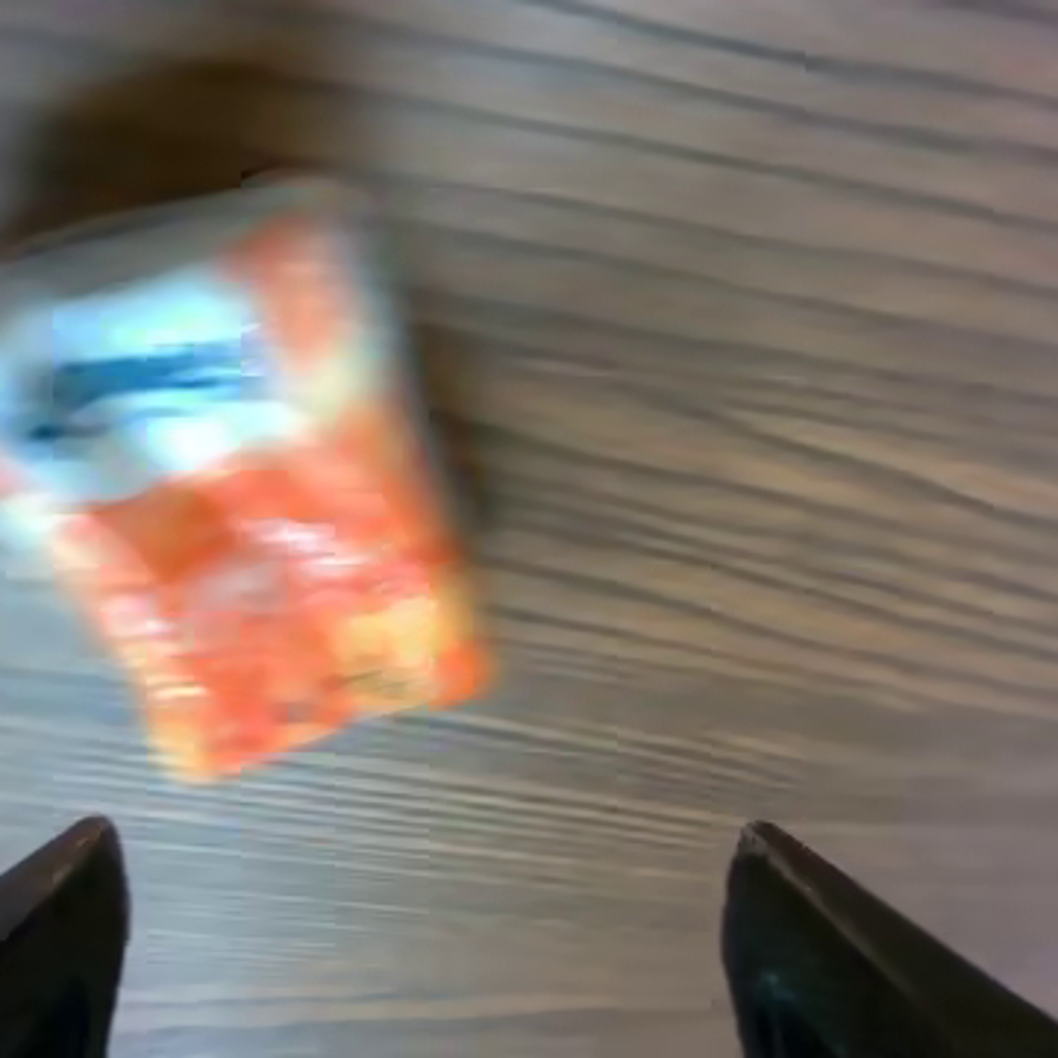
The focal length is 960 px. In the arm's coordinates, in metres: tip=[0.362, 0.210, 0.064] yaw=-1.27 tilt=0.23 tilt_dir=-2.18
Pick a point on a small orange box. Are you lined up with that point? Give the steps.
Small orange box: at (227, 486)
Where the gripper would land: (381, 628)
Offset right in the picture ≈ -0.017 m
Offset up in the picture ≈ 0.022 m
Picture right, in the arm's axes = (cos(yaw), sin(yaw)) = (cos(-1.27), sin(-1.27)) = (0.296, -0.955)
Picture up, in the arm's axes = (-sin(yaw), cos(yaw)) = (0.955, 0.296)
Move = offset right · picture right + offset up · picture up = -0.017 · (0.296, -0.955) + 0.022 · (0.955, 0.296) = (0.016, 0.023) m
Target = tip + move = (0.362, 0.210) + (0.016, 0.023) = (0.378, 0.233) m
Length of the move = √(0.016² + 0.023²) = 0.028 m
Lined up (within 0.02 m)? 0.028 ≥ 0.02, so no
